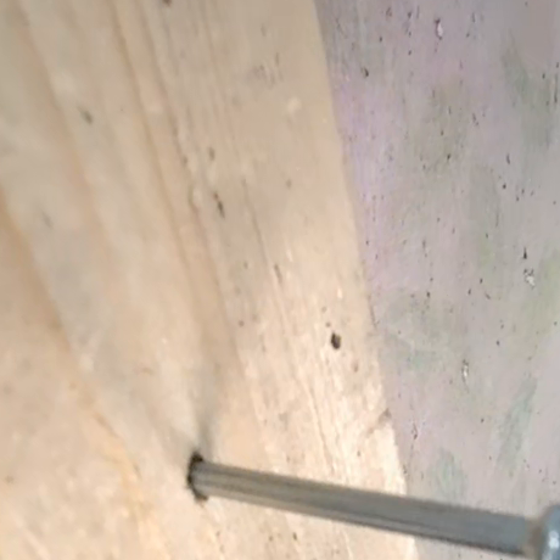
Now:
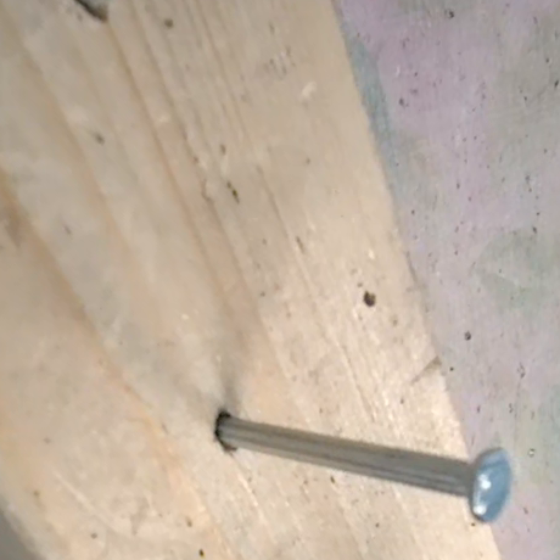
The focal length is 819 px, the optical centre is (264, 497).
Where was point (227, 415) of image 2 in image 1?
[200, 459]
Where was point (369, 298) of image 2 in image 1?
[335, 340]
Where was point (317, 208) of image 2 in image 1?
[294, 235]
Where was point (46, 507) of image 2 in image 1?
out of view
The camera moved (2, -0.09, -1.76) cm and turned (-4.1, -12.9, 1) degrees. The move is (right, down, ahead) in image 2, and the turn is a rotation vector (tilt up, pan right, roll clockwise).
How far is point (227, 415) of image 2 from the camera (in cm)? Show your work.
Match in image 1: (200, 459)
Lens distortion: small, but non-square pixels can throw off triangulation
Estimated depth ≈ 11.8 cm
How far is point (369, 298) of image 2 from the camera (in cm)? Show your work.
Match in image 1: (335, 340)
Lens distortion: small, but non-square pixels can throw off triangulation
Estimated depth ≈ 13.3 cm
